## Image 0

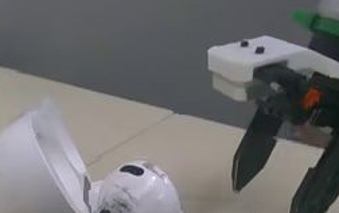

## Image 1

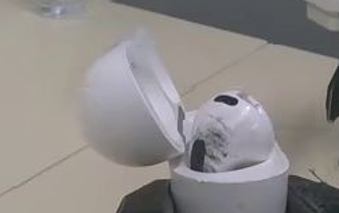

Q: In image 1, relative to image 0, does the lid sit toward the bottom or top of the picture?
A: Top
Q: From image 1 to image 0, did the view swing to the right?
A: Yes
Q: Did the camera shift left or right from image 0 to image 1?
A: Left
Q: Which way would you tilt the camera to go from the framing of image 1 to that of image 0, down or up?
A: Up
